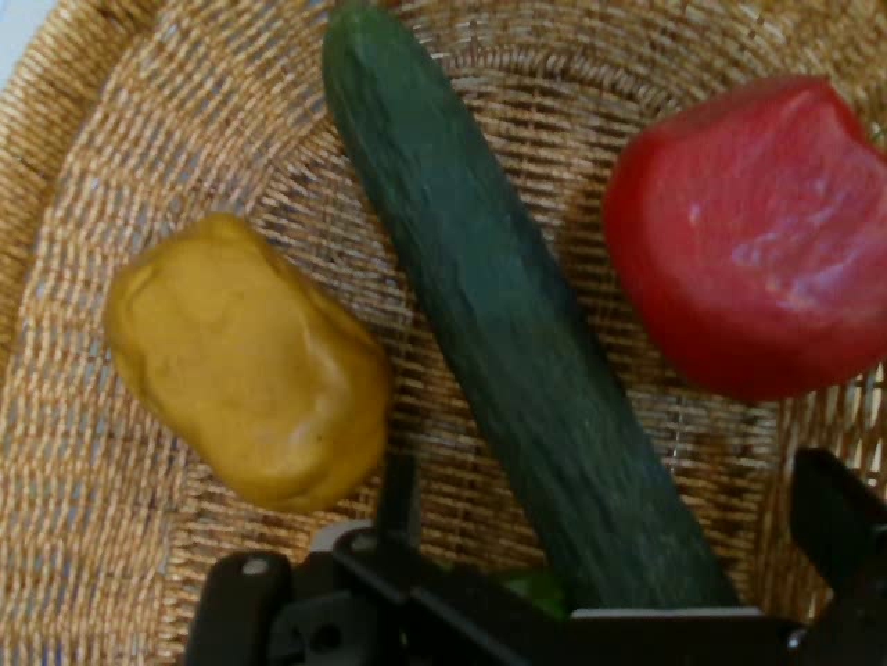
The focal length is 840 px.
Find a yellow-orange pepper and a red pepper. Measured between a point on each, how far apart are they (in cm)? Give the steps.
Yellow-orange pepper: pixel (251, 361), depth ≈ 22.0 cm
Red pepper: pixel (756, 236), depth ≈ 18.6 cm
Gap across the image ≈ 12.3 cm
Depth gap = 22.0 - 18.6 = 3.4 cm
Distance = √(gap across the image² + depth gap²) = √(12.3² + 3.4²) = 12.8 cm
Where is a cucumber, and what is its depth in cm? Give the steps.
Pixel: (513, 335)
Edge pixels: (444, 355), (571, 287)
Size in the image = √((571 - 444)² + (355 - 287)²) = 144 px
True size ≈ 3.8 cm
Depth = focal length · true size / size in the image = 840 · 3.8 / 144 = 22.2 cm
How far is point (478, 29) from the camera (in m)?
0.27
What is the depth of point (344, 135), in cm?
24.7
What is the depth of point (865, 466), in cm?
22.0
